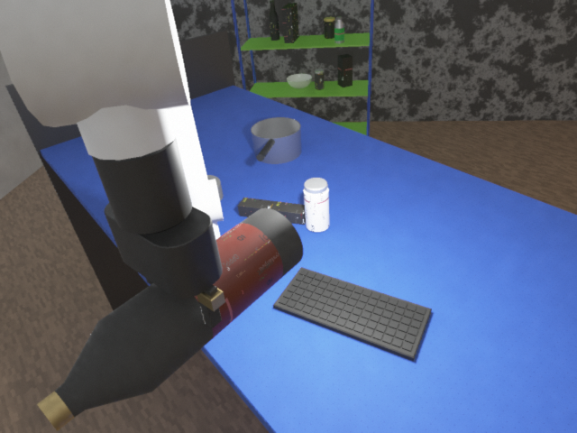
### Looking from the camera, how much further away is the box @ 285,208 than the spot at 315,280?
by 19.7 centimeters

### What is the true 3D distance from the pot @ 279,146 to the jar @ 316,204?
Looks like 40.2 centimeters.

### Is the bottle @ 171,323 set back farther from the camera than the jar @ 316,204? (yes/no)
No

### Please tell me whether the pot @ 279,146 or the spot at 331,300 is farther from the camera.
The pot @ 279,146, it's more distant.

### distance from camera to the spot at 370,287?
Its depth is about 93.4 centimeters.

### Which is the far one, the spot at 195,89 or the spot at 452,240?
The spot at 195,89 is further away.

### Please compute the straight-line distance between the box @ 285,208 and the spot at 370,287.
Just about 33.2 centimeters.

